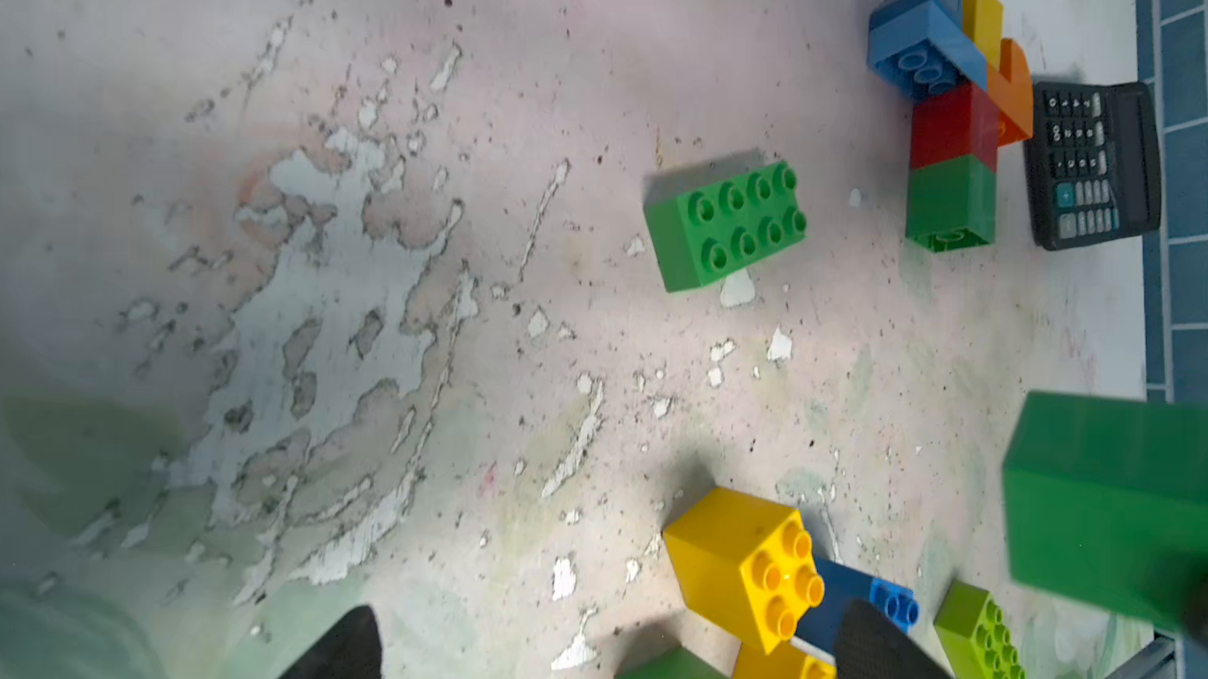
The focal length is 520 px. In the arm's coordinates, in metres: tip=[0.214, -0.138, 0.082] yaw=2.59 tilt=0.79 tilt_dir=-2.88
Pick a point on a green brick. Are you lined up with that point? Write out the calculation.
Green brick: pixel (737, 219)
Going straight down, the gripper lands at: (471, 514)
Offset right in the picture ~ 0.093 m
Offset up in the picture ~ 0.090 m
Picture right, in the arm's axes = (cos(yaw), sin(yaw)) = (cos(2.59), sin(2.59)) = (-0.852, 0.524)
Picture up, in the arm's axes = (-sin(yaw), cos(yaw)) = (-0.524, -0.852)
Move = offset right * picture right + offset up * picture up = 0.093 * (-0.852, 0.524) + 0.090 * (-0.524, -0.852) = (-0.126, -0.028) m
Target = tip + move = (0.214, -0.138) + (-0.126, -0.028) = (0.088, -0.166) m
Distance to move = sqrt((-0.126)**2 + (-0.028)**2) = 0.129 m
Lined up (within 0.02 m)? 0.129 >= 0.02, so no
